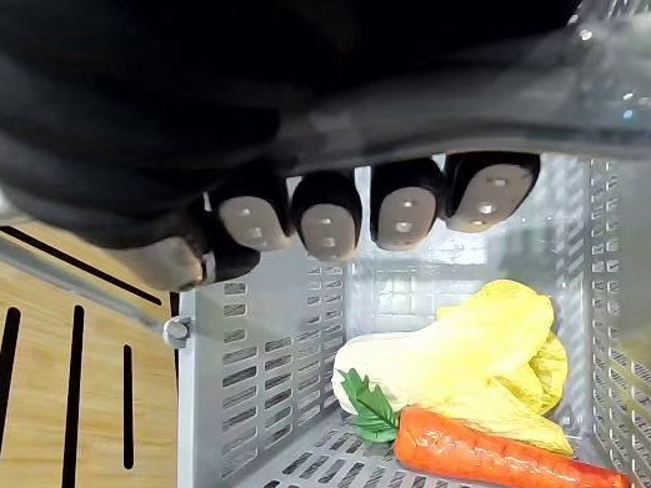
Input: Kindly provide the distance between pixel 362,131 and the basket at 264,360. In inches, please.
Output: 9.2 inches.
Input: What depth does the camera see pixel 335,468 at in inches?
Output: 9.9 inches.
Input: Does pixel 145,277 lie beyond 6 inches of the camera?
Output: No.
